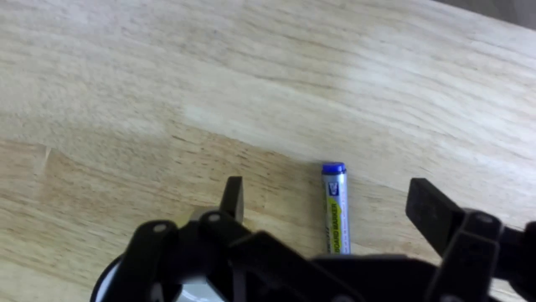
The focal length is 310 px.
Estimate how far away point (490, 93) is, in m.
0.23
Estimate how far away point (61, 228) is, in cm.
26.4
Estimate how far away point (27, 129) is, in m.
0.25
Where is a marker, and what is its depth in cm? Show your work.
Position in the image: (336, 210)
Edge pixels: (325, 208), (347, 207)
Apparent span = √((347 - 325)² + (208 - 207)²) = 22 px
True span ≈ 1.7 cm
Distance = focal length × true span / apparent span = 310 × 1.7 / 22 = 24.0 cm
